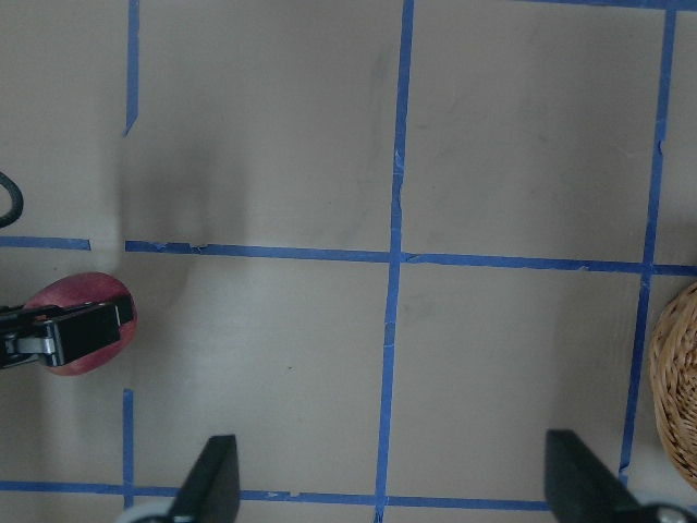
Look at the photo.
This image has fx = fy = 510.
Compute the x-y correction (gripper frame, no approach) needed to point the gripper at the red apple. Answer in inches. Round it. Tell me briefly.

You'd go 9 inches to the left and 0 inches up.

